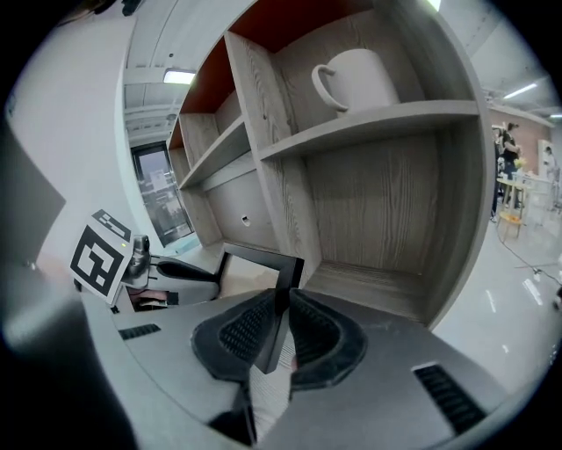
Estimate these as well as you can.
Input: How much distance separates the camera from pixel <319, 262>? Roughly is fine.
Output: Along the camera's viewing axis, pixel <319, 262> is 34 centimeters out.
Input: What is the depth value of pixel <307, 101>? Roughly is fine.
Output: Measured from the camera, pixel <307, 101> is 20 centimeters away.
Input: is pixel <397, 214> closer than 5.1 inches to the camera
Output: No
